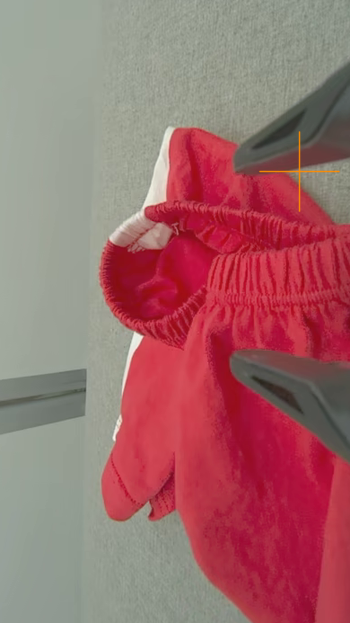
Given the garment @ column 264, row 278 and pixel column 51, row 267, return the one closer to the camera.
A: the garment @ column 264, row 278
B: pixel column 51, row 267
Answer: A
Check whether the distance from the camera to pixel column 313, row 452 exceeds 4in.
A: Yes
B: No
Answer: A
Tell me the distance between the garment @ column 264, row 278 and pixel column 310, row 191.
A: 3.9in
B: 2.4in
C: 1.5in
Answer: B
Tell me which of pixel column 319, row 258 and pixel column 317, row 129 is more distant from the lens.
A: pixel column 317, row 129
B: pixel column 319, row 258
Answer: B
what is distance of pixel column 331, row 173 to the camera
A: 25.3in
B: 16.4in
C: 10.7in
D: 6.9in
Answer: D
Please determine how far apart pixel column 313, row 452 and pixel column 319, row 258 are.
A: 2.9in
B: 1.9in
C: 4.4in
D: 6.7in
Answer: A
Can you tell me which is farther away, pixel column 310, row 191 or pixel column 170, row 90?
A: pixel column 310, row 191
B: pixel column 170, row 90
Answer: B
